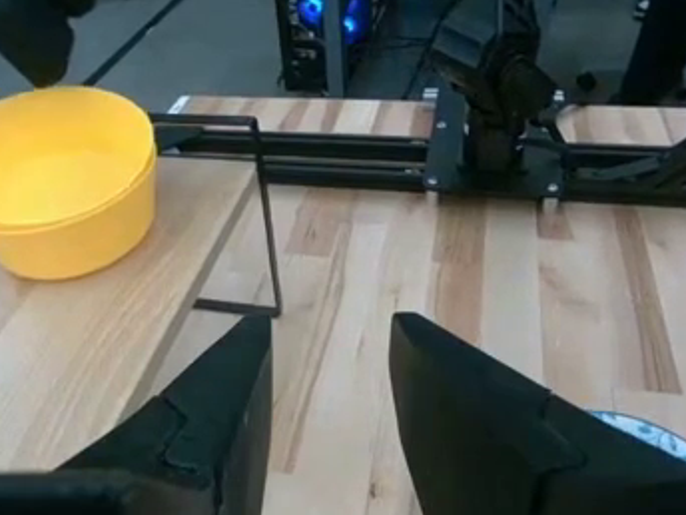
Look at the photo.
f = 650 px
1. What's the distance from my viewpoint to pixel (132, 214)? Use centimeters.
34.8
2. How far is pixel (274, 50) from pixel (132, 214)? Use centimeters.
286.7
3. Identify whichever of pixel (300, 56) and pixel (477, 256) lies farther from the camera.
pixel (300, 56)
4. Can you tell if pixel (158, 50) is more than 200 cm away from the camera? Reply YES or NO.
YES
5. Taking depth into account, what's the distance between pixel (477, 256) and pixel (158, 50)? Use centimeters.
296.1
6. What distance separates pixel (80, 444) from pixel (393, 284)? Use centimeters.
32.7
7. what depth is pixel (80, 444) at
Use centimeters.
26.9
